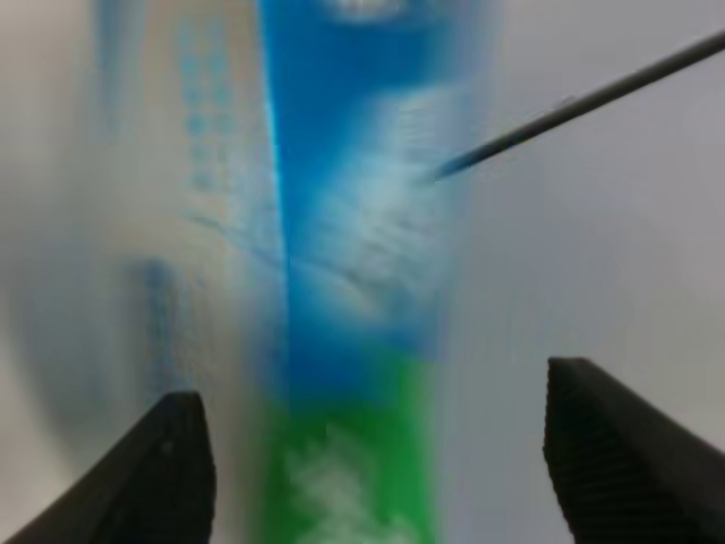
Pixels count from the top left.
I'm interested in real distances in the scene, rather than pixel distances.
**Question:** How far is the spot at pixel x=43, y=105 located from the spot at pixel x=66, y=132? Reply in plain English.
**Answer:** Just about 0.9 cm.

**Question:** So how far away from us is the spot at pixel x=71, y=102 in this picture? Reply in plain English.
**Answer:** Maybe 19.7 cm.

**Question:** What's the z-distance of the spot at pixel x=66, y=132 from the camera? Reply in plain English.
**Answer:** The camera is 19.5 cm from the spot at pixel x=66, y=132.

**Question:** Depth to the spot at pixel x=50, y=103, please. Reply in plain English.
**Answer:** About 19.3 cm.

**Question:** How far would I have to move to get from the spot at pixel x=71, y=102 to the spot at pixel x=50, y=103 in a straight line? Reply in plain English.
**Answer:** That's roughly 0.6 cm.

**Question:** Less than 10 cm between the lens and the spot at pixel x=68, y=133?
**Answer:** no

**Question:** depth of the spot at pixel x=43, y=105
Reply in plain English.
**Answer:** I'd say 19.2 cm.

